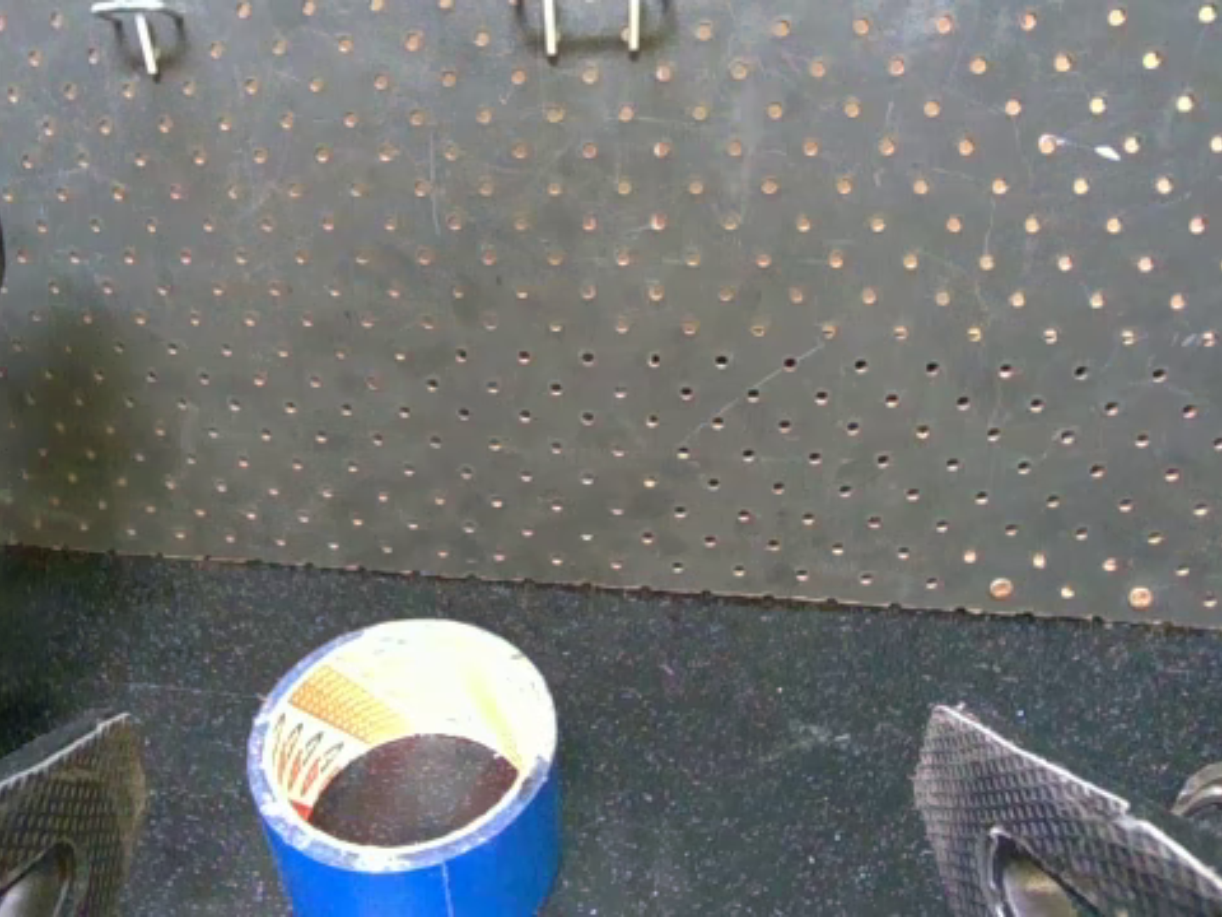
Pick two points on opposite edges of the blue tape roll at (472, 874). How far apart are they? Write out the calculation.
Actual span ≈ 8.3 cm
Opposite edges: (248, 769), (553, 769)
Span in pixels = 553 - 248 = 305 px
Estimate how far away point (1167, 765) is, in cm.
26.8
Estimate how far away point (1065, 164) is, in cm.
27.0
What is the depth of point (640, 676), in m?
0.315
